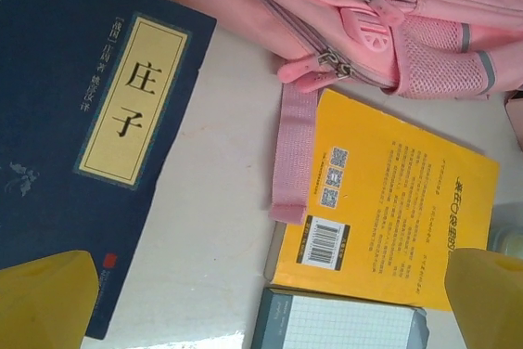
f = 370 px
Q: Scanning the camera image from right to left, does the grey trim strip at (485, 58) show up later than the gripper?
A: no
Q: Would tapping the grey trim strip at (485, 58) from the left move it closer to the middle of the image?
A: no
